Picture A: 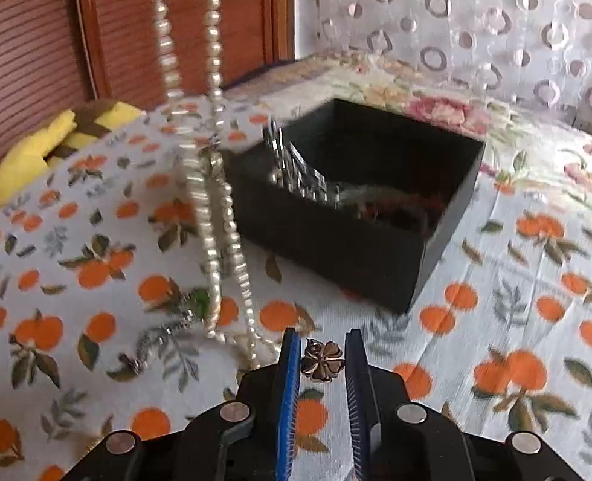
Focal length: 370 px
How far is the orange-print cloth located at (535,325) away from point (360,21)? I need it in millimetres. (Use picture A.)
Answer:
Roughly 2169 millimeters
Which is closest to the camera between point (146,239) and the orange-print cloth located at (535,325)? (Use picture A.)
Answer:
The orange-print cloth located at (535,325)
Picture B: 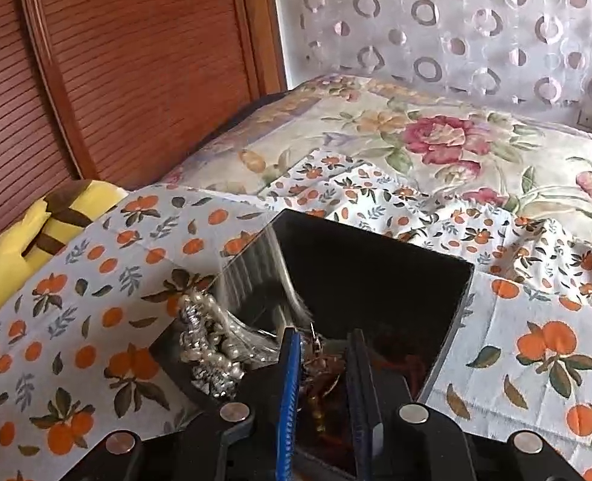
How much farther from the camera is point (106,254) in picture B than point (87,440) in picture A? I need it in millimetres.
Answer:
192 millimeters
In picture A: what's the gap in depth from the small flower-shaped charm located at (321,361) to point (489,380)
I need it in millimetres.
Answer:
Roughly 41 millimeters
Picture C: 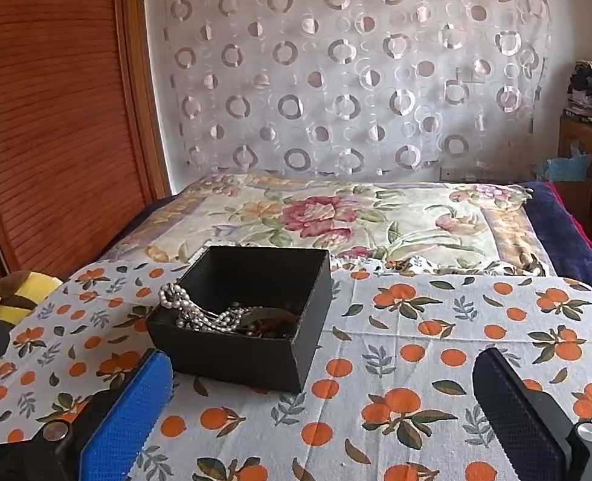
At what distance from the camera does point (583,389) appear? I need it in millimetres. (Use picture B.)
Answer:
Roughly 161 millimeters
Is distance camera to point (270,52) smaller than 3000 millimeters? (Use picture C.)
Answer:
Yes
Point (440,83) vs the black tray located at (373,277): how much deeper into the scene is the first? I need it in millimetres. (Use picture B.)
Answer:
Roughly 1546 millimeters
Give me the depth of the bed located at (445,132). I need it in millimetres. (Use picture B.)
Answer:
Roughly 985 millimeters
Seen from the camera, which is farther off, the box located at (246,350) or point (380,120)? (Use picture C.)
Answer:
Point (380,120)
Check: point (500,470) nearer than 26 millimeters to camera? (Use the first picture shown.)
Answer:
No
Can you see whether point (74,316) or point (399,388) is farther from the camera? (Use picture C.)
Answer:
Point (74,316)
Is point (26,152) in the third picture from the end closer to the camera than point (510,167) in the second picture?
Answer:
Yes
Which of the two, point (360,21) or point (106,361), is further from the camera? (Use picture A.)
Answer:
Point (360,21)
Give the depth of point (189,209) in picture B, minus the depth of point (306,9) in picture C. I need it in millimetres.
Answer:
-1418 millimeters
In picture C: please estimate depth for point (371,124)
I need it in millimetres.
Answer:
Roughly 2015 millimeters
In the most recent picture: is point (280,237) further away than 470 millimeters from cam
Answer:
Yes
